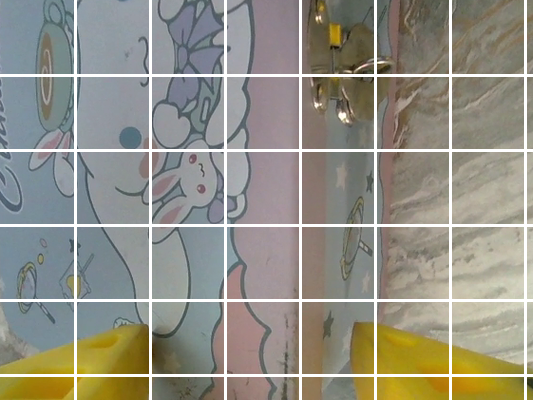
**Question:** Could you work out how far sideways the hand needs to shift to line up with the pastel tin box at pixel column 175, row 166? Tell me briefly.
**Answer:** Something like 1.7 centimeters left.

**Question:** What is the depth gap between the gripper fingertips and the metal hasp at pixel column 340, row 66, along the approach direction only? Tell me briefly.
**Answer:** 1.4 centimeters.

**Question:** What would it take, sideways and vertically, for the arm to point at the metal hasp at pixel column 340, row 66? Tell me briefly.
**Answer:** 1.8 centimeters right and 6.4 centimeters up should do it.

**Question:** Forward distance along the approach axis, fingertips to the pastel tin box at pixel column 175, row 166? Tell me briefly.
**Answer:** Approx. 0.9 centimeters.

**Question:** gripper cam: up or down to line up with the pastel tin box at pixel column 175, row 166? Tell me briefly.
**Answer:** Up, in the camera frame.

